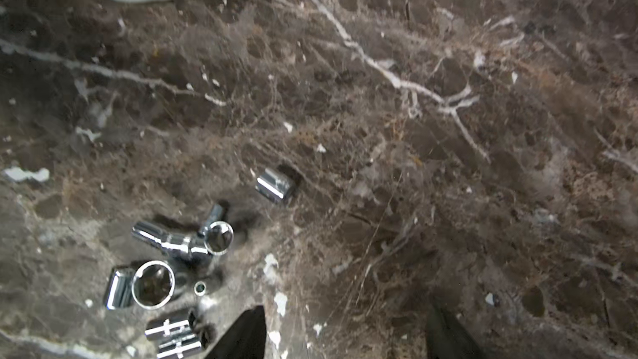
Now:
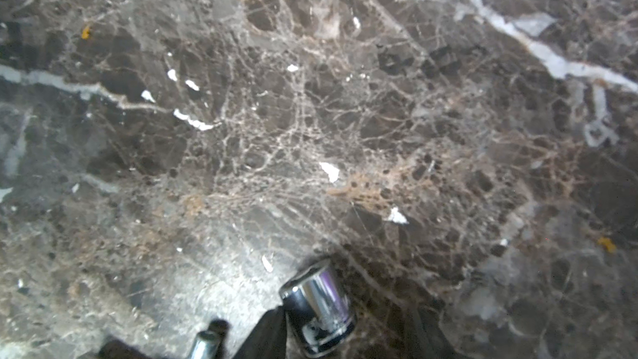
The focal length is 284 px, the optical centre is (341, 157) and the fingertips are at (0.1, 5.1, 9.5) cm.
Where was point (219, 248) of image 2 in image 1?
[226, 164]
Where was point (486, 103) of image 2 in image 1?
[364, 97]
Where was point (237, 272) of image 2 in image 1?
[236, 177]
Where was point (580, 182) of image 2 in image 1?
[406, 133]
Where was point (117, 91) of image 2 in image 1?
[171, 83]
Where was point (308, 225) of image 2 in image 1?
[276, 152]
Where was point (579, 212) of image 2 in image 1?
[405, 146]
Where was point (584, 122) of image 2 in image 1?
[408, 107]
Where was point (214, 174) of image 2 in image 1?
[226, 127]
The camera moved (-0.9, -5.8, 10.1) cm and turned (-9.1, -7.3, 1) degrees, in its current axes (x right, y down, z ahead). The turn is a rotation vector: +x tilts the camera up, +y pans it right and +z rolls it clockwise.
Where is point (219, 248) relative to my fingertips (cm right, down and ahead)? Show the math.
Match in image 1: (226, 164)
Lens distortion: small
With the camera's turn undone = (226, 164) rotated by (9.1, 7.3, -1) degrees = (265, 121)
Parallax in y = 121 − 248 = -127 px
Pixels from centre = 121 − 157 = -36 px
Depth = (focal length × move down − pixels from centre × move ahead) ÷ parallax = (284 × (-5.8) − (-36) × 10.1) ÷ (-127) = (-1647.2 − (-363.6)) ÷ (-127) = -1283.6 ÷ (-127) = 10.1 cm
Right of the camera ≈ -4.4 cm
Down from the camera ≈ 3.0 cm
Offset = (right, down, depth) − fingertips = (-4.4, 3.0, 10.1) − (0.1, 5.1, 9.5) = (-4.5, -2.1, 0.6) cm
If I closed now, would that point be between the fingertips? maybe
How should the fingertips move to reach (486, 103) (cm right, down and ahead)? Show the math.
Match in image 1: (364, 97)
Lens distortion: small
With the camera's turn undone = (364, 97) rotated by (9.1, 7.3, -1) degrees = (402, 45)
Parallax in x = 402 − 486 = -84 px
Pixels from centre = 402 − 341 = 61 px
Depth = (focal length × move right − pixels from centre × move ahead) ÷ parallax = (284 × (-0.9) − 61 × 10.1) ÷ (-84) = (-255.6 − 616.1) ÷ (-84) = -871.7 ÷ (-84) = 10.4 cm
Right of the camera ≈ 5.3 cm
Down from the camera ≈ -1.8 cm
Offset = (right, down, depth) − fingertips = (5.3, -1.8, 10.4) − (0.1, 5.1, 9.5) = (5.2, -6.9, 0.9) cm
If I closed now, would that point be between the fingertips? no
